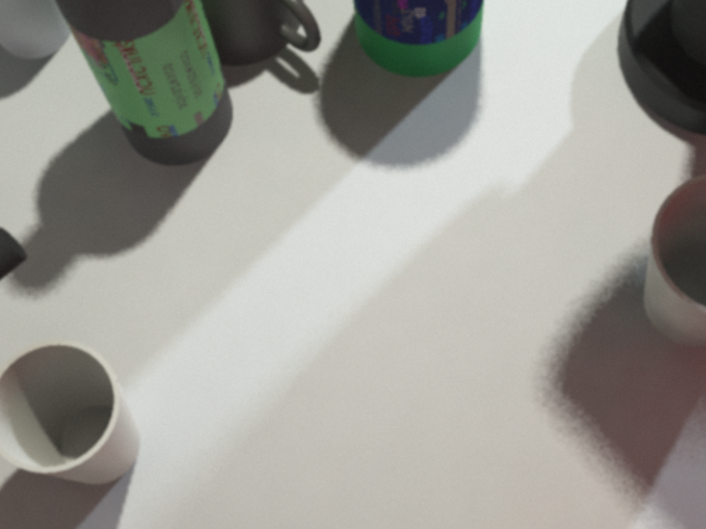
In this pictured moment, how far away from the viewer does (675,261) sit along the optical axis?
70.7 centimetres

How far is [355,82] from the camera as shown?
0.77m

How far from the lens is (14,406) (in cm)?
63.0

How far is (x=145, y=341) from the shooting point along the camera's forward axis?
2.335 feet

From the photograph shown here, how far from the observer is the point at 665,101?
727 mm

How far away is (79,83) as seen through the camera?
2.573 feet

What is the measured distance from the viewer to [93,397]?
0.68m

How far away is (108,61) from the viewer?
63.8 cm

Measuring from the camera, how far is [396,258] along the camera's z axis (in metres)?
0.72

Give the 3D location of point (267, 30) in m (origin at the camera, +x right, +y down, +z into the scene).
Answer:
(-0.057, -0.156, 0.755)

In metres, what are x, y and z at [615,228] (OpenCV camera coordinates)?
(0.169, -0.023, 0.722)
